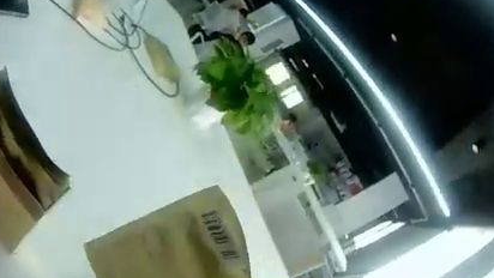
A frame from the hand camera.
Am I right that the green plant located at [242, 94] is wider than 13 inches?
no
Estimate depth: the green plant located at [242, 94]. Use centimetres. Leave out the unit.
79.4
